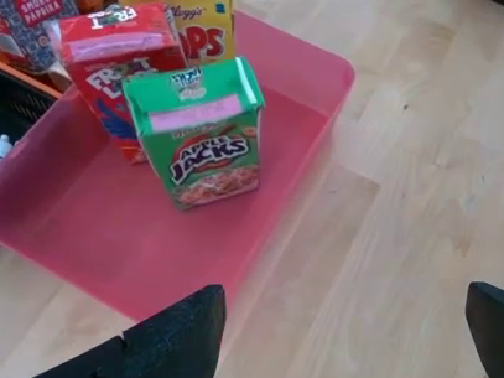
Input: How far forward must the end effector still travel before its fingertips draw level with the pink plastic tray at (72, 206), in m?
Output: It's 0.224 m.
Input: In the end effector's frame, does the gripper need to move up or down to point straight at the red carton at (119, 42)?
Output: In gripper coordinates, pointing straight at the red carton at (119, 42) requires the gripper to move up.
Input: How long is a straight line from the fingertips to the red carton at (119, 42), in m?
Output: My estimate: 0.222 m.
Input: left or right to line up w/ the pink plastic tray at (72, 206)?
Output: Hmm, left.
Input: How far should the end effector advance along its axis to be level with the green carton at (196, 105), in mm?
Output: Roughly 152 mm ahead of the tips.
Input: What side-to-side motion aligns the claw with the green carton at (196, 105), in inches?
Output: My estimate is 3.0 in left.
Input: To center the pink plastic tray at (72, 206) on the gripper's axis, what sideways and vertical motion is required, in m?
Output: Move the gripper 0.207 m left and 0.042 m down.
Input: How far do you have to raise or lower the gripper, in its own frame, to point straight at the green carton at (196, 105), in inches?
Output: The gripper's vertical error to the green carton at (196, 105), expressed in its own frame, is 1.6 in up.
